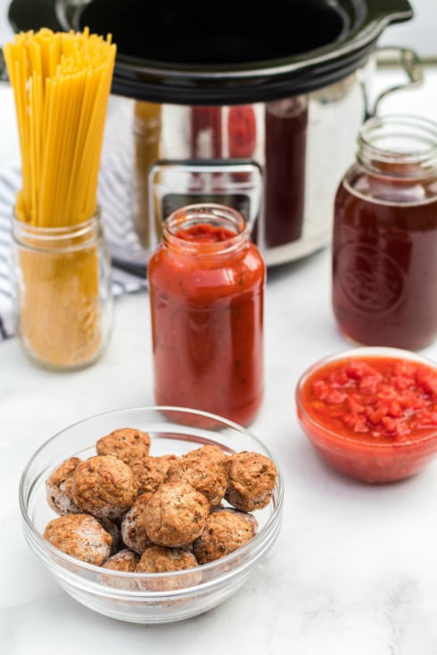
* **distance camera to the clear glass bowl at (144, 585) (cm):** 92.2
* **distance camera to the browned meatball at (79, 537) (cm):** 94.5
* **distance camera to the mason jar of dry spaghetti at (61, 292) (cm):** 116.9
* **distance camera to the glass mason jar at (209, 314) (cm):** 108.2
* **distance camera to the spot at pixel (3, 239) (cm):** 132.5
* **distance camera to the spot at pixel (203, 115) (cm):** 118.4
